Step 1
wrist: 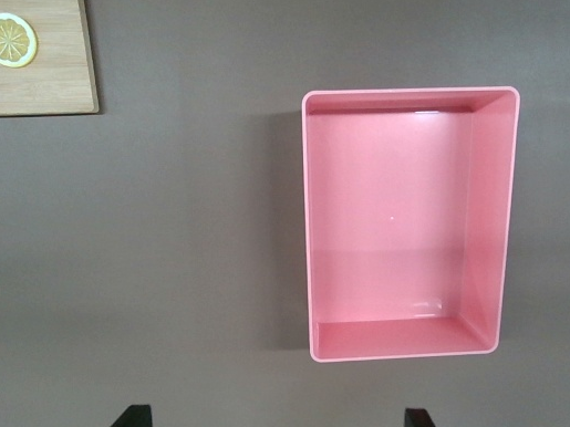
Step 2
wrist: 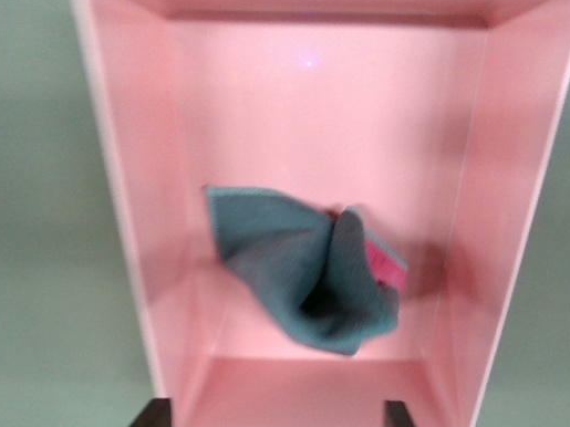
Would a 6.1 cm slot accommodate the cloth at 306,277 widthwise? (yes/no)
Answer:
no
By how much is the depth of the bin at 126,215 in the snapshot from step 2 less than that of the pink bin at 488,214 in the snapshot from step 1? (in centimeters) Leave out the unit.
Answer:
29.0
